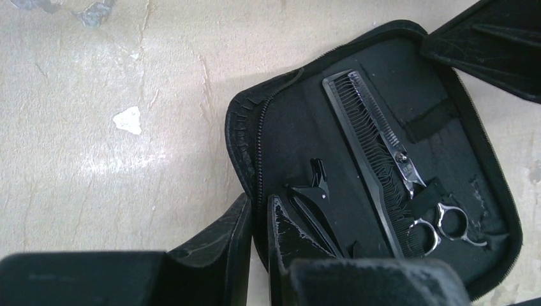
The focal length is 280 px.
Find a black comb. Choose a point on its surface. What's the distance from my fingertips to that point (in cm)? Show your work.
Where the fingertips would meet: at (259, 200), depth ≈ 14.8 cm
Black comb: at (363, 143), depth ≈ 19.7 cm
Forward = object depth - fingertip depth = 19.7 - 14.8 = 4.9 cm
Right of the fingertips ≈ 7.2 cm
Down from the fingertips ≈ -3.3 cm
Straight-line distance = √(forward² + right² + down²) = √(4.9² + 7.2² + (-3.3)²) = 9.3 cm
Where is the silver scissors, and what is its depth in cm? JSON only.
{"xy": [409, 169], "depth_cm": 20.2}
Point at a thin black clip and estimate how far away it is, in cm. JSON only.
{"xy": [312, 200], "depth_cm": 18.6}
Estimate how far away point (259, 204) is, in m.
0.142
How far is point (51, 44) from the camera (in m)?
0.165
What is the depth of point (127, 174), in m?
0.171
